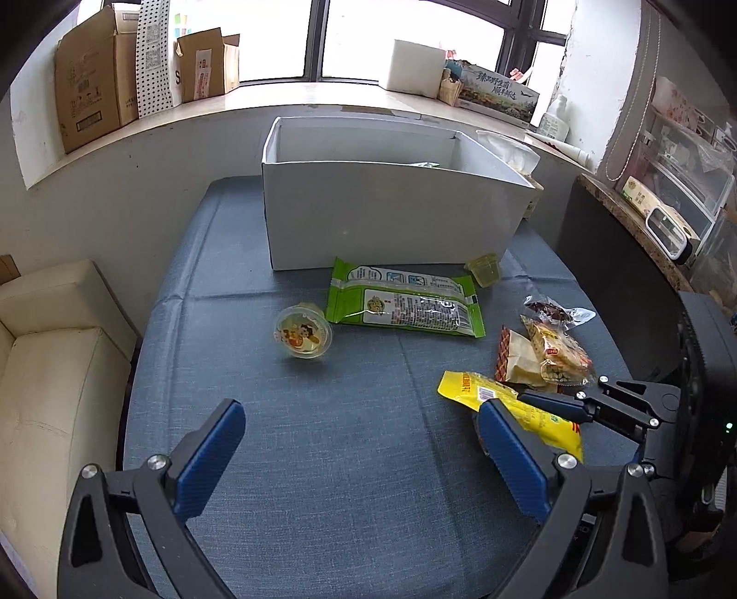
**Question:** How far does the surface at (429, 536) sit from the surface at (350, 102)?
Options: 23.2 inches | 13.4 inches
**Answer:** 23.2 inches

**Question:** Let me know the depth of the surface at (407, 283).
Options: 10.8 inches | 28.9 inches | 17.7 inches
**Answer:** 10.8 inches

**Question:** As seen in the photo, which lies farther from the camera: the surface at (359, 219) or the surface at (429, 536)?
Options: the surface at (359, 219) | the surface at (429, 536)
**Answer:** the surface at (359, 219)

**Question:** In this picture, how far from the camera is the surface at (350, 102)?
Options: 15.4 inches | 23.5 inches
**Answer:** 15.4 inches

